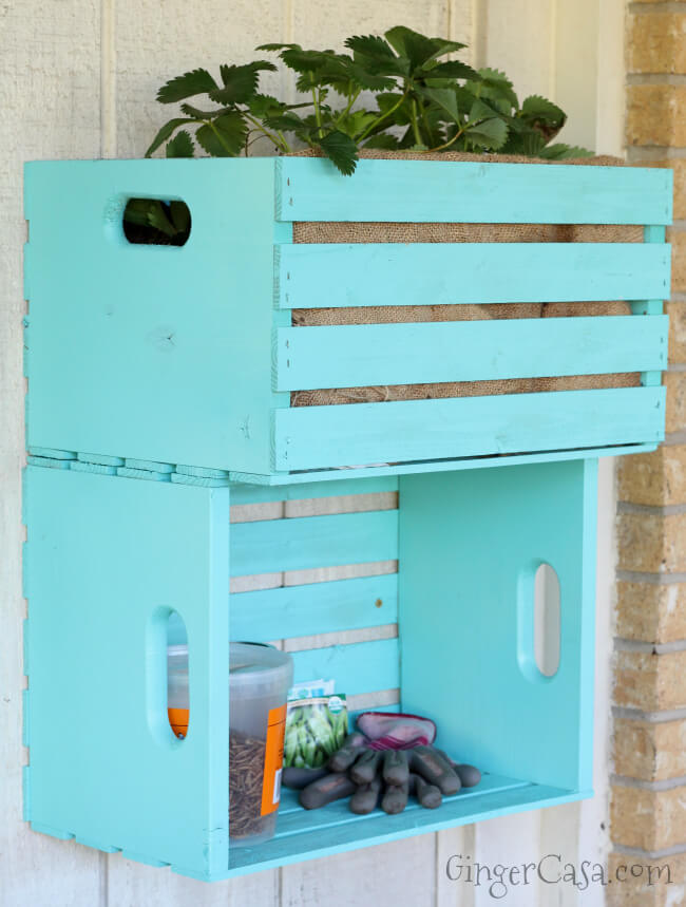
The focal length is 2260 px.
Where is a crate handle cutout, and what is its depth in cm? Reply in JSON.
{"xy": [165, 679], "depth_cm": 180.4}
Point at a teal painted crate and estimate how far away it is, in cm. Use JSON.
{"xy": [247, 280], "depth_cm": 169.8}
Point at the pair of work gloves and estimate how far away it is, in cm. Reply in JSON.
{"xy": [384, 769], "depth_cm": 198.0}
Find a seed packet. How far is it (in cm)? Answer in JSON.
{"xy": [315, 730], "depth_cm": 208.1}
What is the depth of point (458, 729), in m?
2.141
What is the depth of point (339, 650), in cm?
213.5
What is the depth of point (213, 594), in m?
1.734
